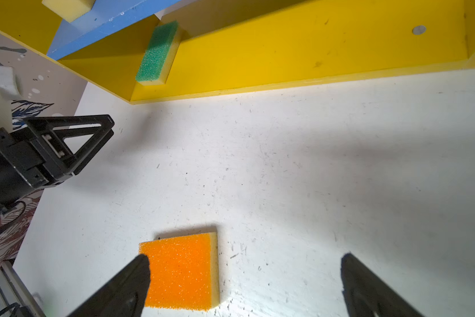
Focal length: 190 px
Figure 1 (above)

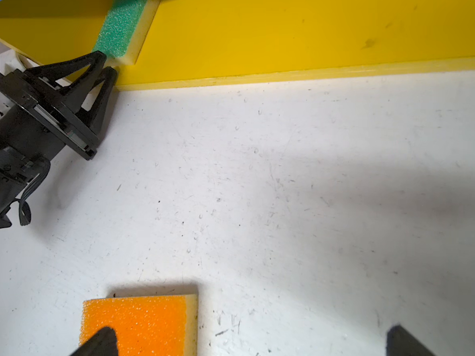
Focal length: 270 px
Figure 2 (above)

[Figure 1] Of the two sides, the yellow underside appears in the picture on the right.
